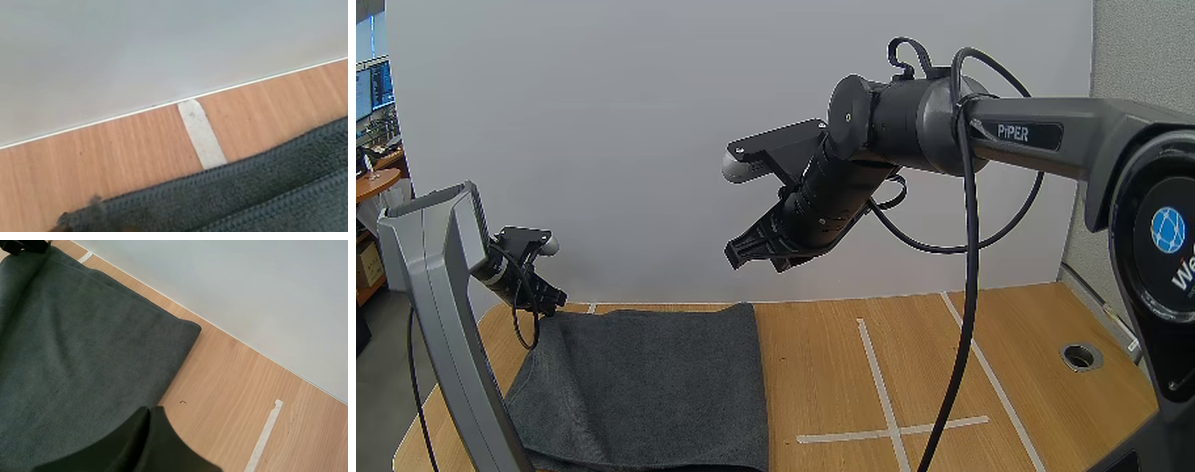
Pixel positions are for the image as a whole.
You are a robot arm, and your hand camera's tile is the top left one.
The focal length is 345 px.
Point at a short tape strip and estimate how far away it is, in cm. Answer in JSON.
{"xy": [201, 134], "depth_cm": 15.9}
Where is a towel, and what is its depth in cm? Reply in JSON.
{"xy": [302, 226], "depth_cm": 13.7}
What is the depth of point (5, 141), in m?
0.152
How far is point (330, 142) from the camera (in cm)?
15.1
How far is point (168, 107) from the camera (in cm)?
16.3
